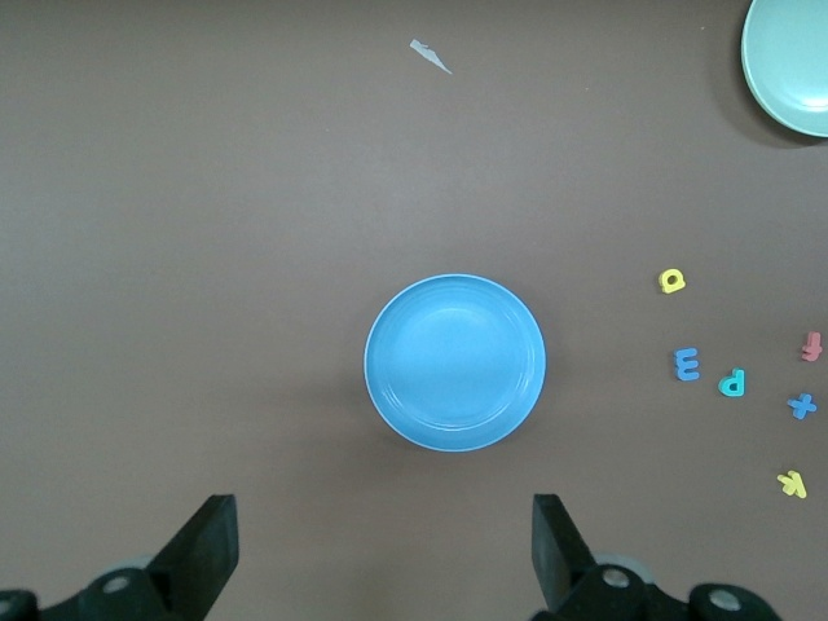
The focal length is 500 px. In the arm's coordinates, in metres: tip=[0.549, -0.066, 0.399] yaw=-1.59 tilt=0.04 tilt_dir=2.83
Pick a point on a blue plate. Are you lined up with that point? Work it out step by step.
Blue plate: pixel (456, 362)
Where the gripper would land: (413, 326)
Gap right in the image ≈ 0.047 m
Gap up in the image ≈ -0.042 m
Image right, in the arm's axes = (cos(yaw), sin(yaw)) = (cos(-1.59), sin(-1.59)) = (-0.019, -1.000)
Image up, in the arm's axes = (-sin(yaw), cos(yaw)) = (1.000, -0.019)
Move = gap right × image right + gap up × image up = 0.047 × (-0.019, -1.000) + (-0.042) × (1.000, -0.019) = (-0.043, -0.046) m
New position = tip + move = (0.549, -0.066) + (-0.043, -0.046) = (0.506, -0.112) m
Distance to move = √((-0.043)² + (-0.046)²) = 0.063 m
Lined up (within 0.02 m)? 0.063 ≥ 0.02, so no
